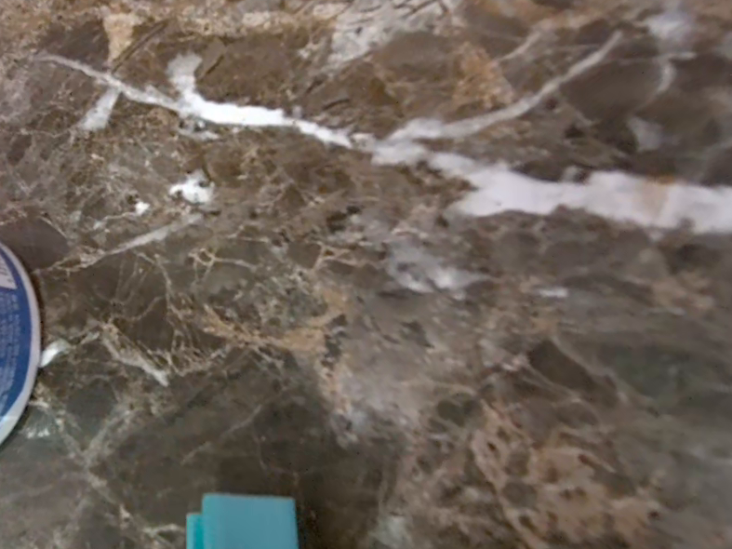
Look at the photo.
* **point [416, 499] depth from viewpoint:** 5.5 in
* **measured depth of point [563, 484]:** 5.3 in
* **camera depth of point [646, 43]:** 5.6 in
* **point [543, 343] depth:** 5.5 in
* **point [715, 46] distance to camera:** 5.5 in
